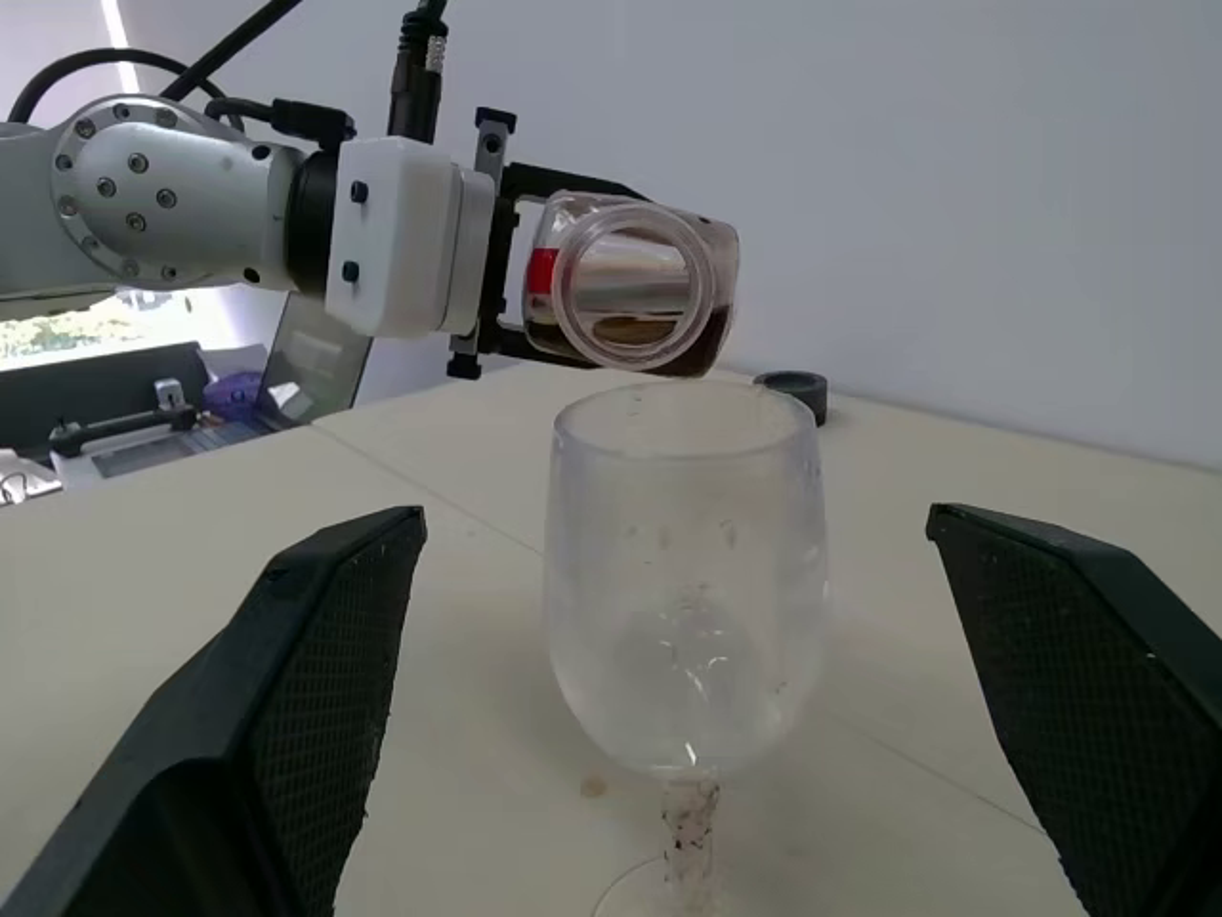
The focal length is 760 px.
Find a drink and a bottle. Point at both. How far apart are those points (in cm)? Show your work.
Drink: pixel (631, 352), depth ≈ 19.5 cm
Bottle: pixel (634, 285), depth ≈ 18.7 cm
Difference across the image ≈ 1.6 cm
Depth difference = 19.5 - 18.7 = 0.8 cm
Distance = √(difference across the image² + depth difference²) = √(1.6² + 0.8²) = 1.8 cm
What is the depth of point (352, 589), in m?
0.077
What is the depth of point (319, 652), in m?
0.069
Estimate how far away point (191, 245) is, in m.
0.228
